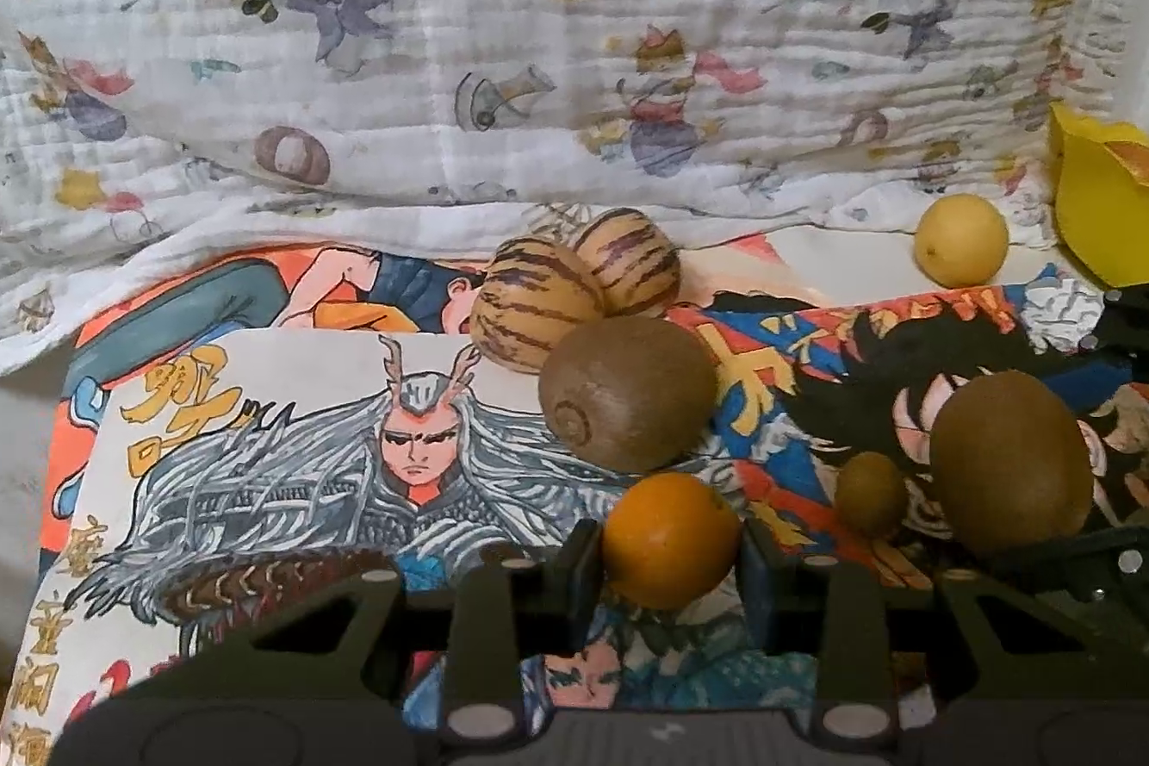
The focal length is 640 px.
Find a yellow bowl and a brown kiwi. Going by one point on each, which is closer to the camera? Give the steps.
Yellow bowl: pixel (1129, 232), depth ≈ 33.5 cm
Brown kiwi: pixel (627, 391), depth ≈ 20.0 cm
Depths: 20.0 < 33.5
Closer to the camera: brown kiwi
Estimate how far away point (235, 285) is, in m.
0.240
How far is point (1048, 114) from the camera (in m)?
0.399
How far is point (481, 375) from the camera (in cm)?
24.8
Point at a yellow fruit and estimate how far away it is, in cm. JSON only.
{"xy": [962, 232], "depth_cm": 32.6}
